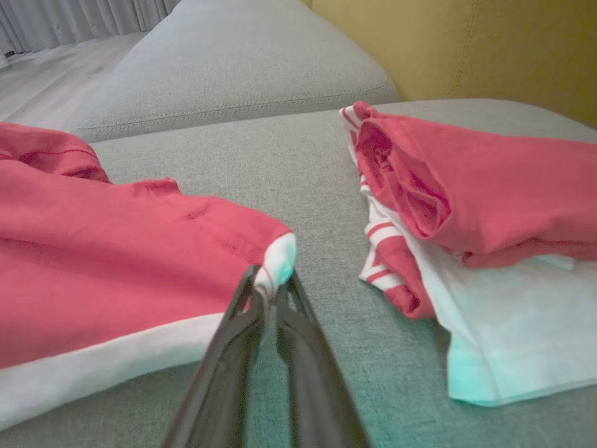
<question>So how far is pixel (257, 109) from pixel (13, 258), in mm? Number only.</question>
<answer>395</answer>
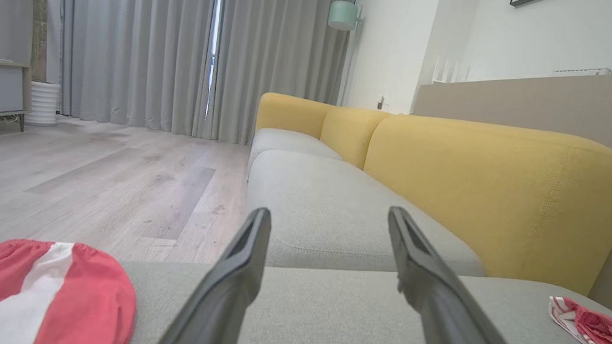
<question>So how far is pixel (493, 9) from pixel (198, 29), in mm? Number only.</question>
<answer>2845</answer>
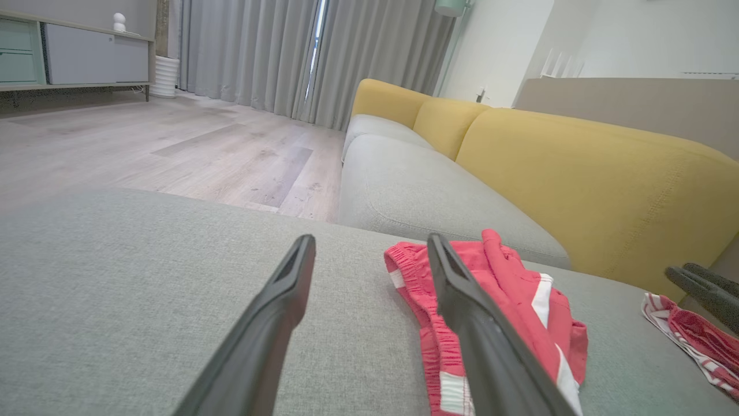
<question>So how far is pixel (202, 41) from pixel (439, 246), in mm? Number only.</question>
<answer>4035</answer>
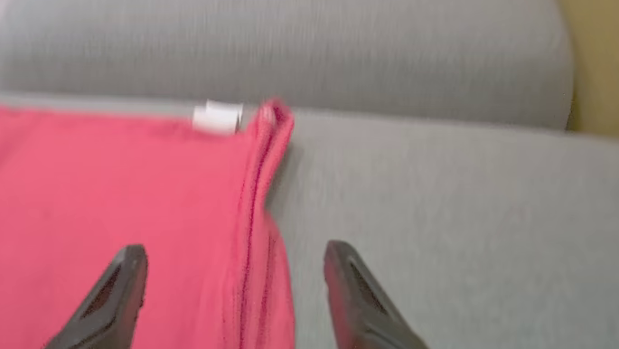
<question>So how far is pixel (583, 130) from pixel (318, 295), in mm? Number only.</question>
<answer>367</answer>
